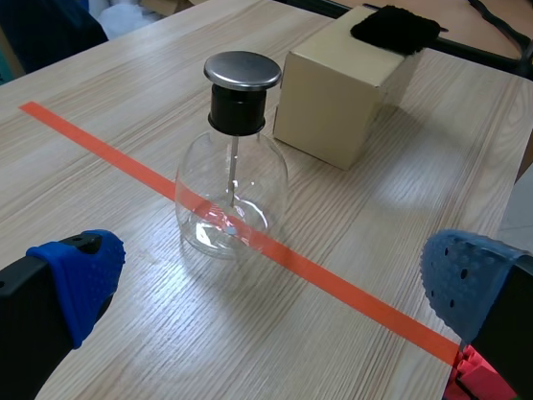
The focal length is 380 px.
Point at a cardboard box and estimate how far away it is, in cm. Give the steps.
Location: (341, 79)
Opposite edges: (292, 50), (377, 112)
Size in pixels = √((377 − 292)² + (112 − 50)²) = 105 px
Actual size ≈ 10.3 cm
Depth = focal length × actual size / size in pixels = 380 × 10.3 / 105 = 37.3 cm
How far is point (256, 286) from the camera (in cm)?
31.4
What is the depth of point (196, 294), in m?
0.306
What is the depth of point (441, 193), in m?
0.401
